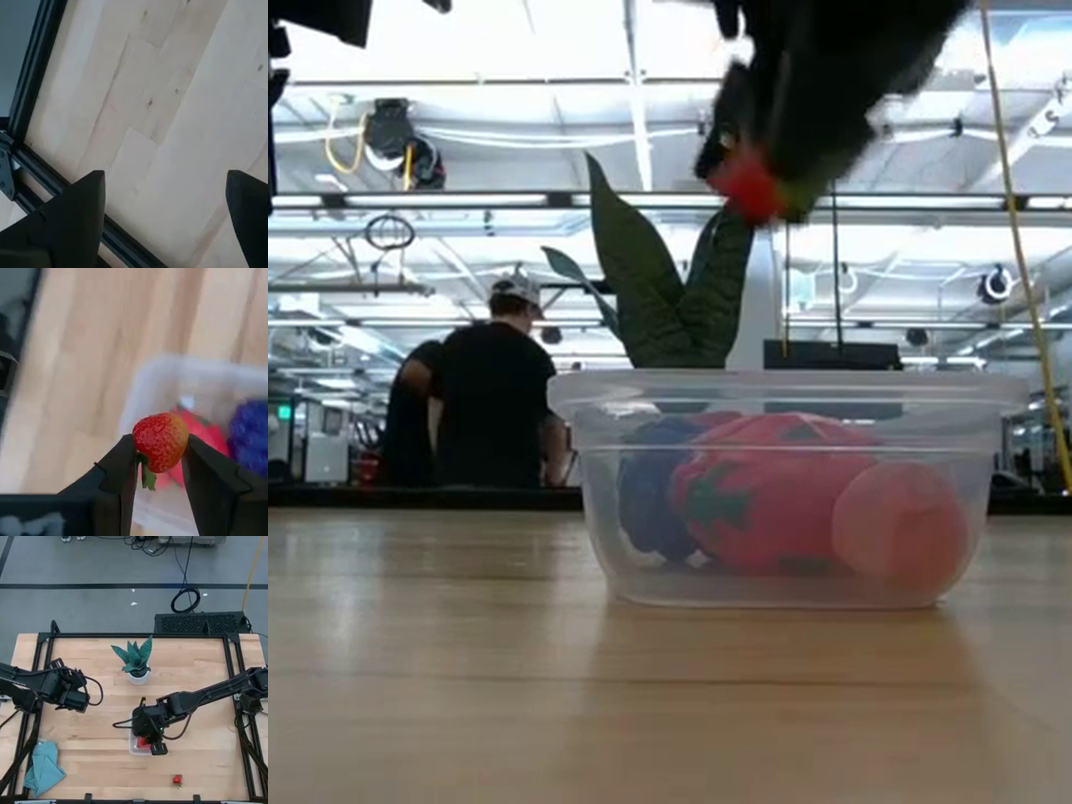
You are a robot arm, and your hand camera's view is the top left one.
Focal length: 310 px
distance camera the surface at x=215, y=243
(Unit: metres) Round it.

About 0.30 metres.

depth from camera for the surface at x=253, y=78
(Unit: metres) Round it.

About 0.28 metres.

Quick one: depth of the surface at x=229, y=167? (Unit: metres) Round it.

About 0.29 metres.

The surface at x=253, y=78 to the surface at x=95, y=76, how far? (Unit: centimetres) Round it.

About 19 centimetres.

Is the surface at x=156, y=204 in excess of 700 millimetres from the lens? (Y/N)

N.

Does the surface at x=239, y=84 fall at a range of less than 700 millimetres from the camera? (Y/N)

Y.

